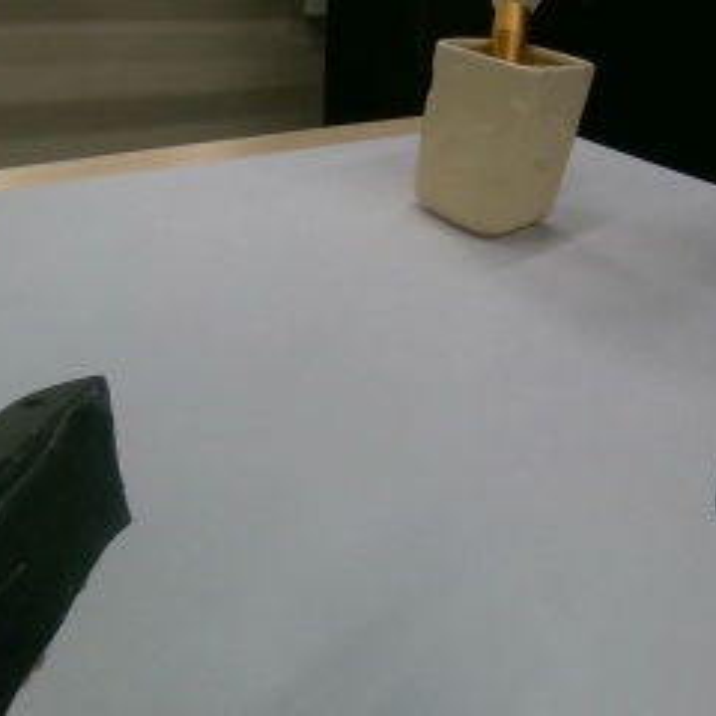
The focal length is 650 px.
viewer distance to the cup seen at <499, 135>	0.39m
the cup seen at <499, 135> est. width	0.10m
